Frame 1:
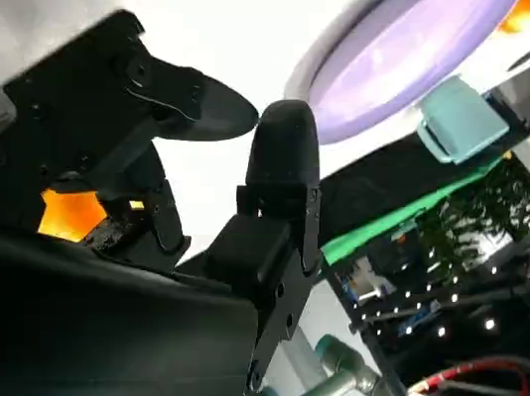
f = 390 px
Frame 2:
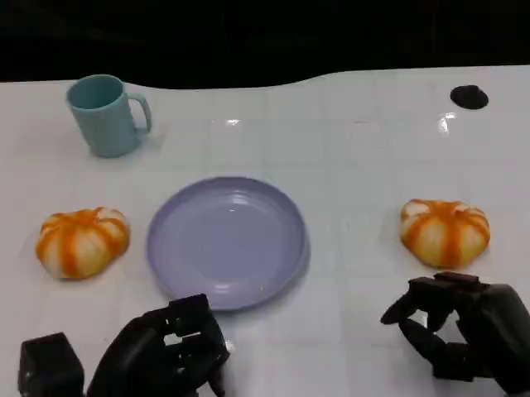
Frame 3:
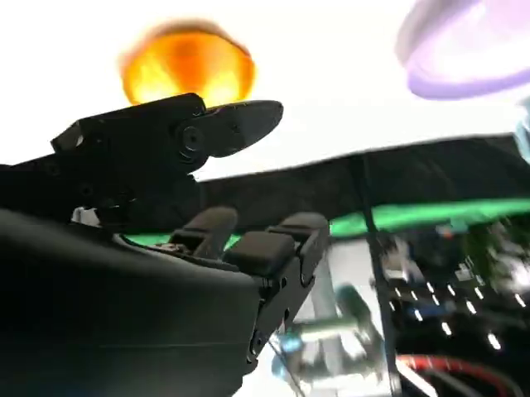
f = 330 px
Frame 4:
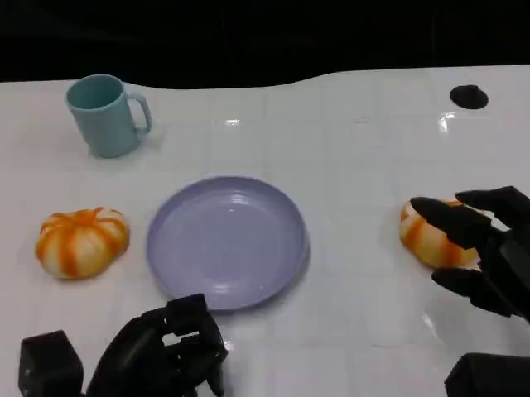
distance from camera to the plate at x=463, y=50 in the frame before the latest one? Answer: around 28.1 centimeters
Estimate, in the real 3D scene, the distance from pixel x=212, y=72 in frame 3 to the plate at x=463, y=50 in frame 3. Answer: around 22.0 centimeters
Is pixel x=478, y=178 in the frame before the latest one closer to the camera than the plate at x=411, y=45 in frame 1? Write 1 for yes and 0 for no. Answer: 0
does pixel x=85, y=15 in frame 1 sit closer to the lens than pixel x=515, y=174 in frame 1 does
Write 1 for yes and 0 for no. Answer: 1
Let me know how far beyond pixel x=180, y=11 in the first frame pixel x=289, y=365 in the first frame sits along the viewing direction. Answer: around 142.4 centimeters
